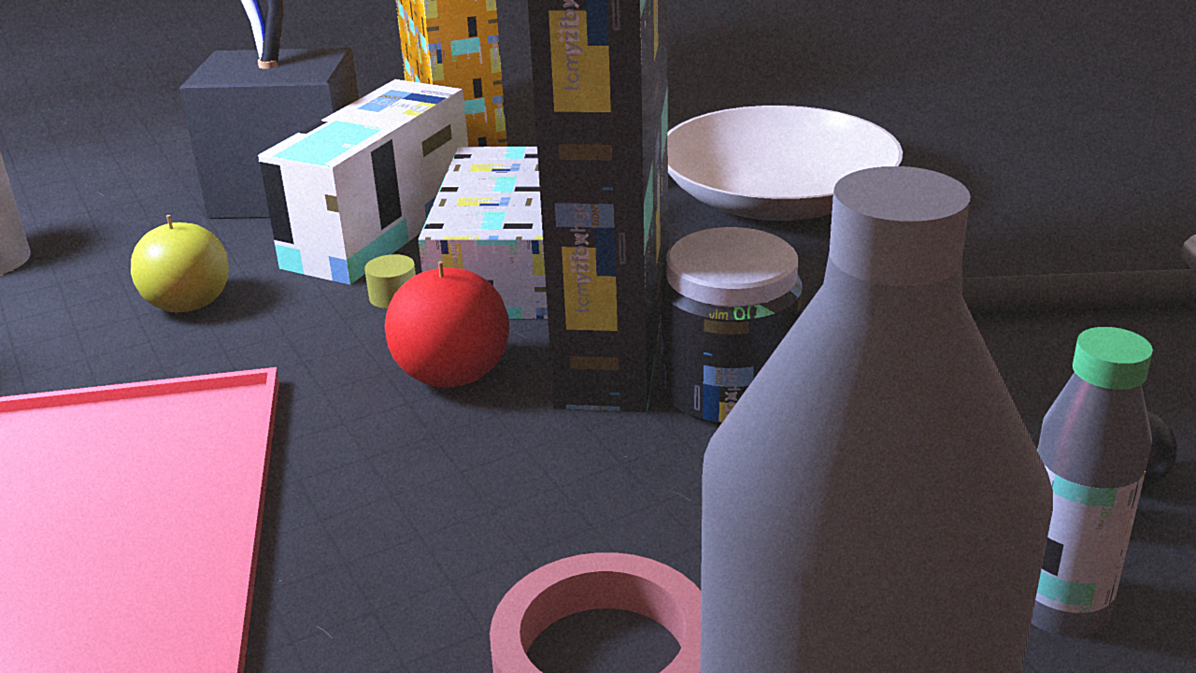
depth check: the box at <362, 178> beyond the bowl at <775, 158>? No
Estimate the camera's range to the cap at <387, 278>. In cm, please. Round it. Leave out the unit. 87
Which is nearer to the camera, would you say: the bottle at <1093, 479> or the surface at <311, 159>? bottle at <1093, 479>
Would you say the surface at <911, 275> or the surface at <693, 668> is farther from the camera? surface at <693, 668>
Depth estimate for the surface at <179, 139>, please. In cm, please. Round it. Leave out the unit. 118
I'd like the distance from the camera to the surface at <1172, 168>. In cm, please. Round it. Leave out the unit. 104
